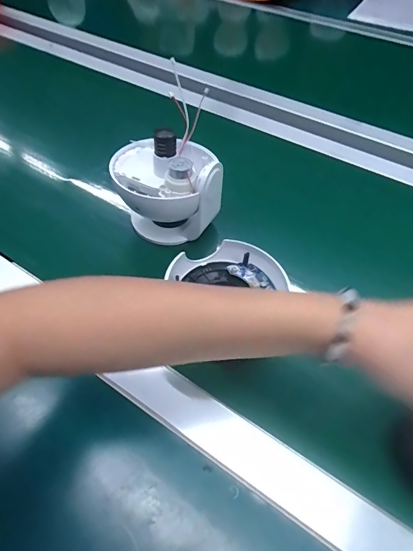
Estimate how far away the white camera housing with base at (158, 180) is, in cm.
42.3
